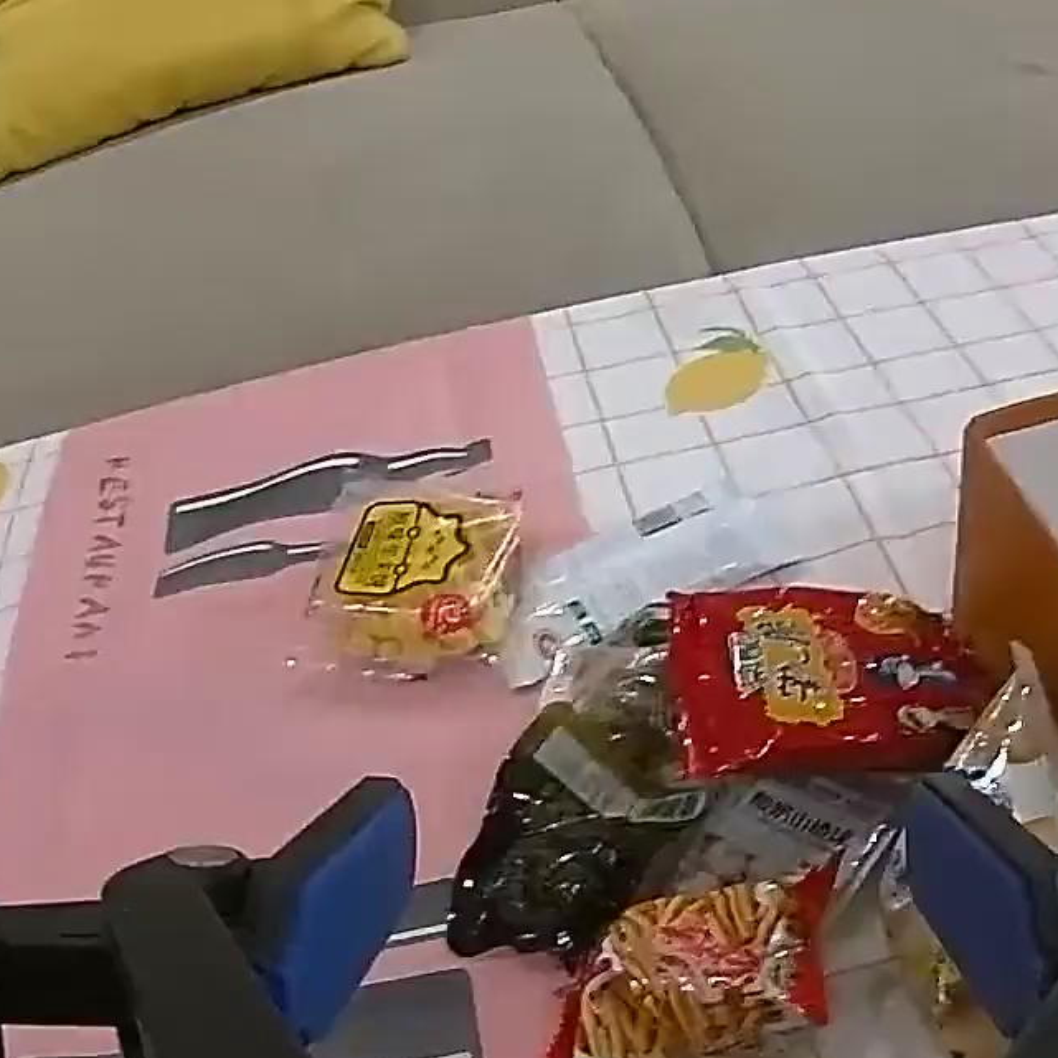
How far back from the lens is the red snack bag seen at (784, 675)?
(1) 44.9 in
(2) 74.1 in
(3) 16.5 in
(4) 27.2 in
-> (3)
